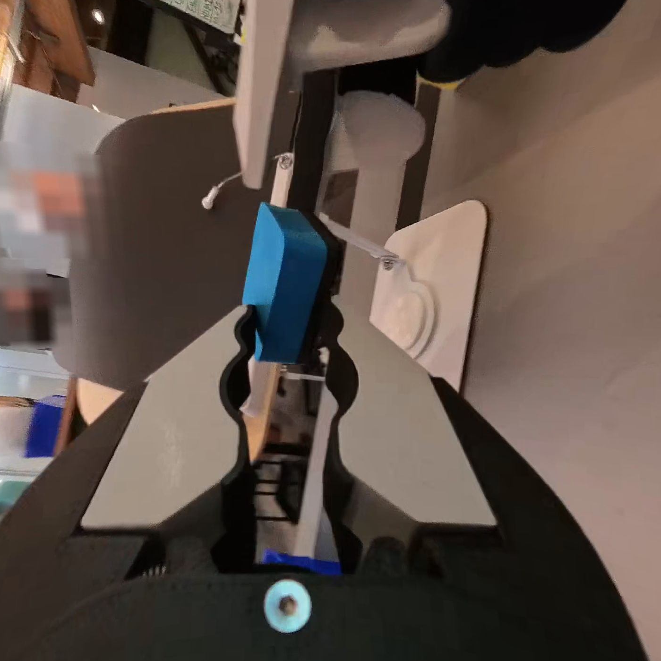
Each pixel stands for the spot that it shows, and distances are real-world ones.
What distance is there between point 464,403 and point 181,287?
0.31 meters

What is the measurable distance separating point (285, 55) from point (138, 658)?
0.453ft

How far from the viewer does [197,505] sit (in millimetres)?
63

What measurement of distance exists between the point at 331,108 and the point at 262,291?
103mm

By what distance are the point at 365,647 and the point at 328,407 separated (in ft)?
1.71

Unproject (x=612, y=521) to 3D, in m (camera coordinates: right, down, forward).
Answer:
(0.149, 0.104, 0.220)

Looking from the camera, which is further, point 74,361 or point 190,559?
point 74,361

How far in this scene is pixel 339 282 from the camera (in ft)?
1.98

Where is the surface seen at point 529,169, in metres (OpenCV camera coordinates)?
(0.150, -0.123, 0.318)

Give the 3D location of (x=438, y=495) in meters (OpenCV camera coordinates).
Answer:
(0.018, 0.029, 0.069)

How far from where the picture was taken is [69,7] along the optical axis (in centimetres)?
475.3

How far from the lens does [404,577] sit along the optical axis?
0.05 m

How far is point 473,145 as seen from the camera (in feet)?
1.25

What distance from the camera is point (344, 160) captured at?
0.19 m

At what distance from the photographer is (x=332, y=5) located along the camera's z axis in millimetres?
118

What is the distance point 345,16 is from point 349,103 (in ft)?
0.21

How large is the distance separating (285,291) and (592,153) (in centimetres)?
25.8

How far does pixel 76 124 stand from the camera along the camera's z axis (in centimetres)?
386.8

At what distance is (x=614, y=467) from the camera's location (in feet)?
0.74
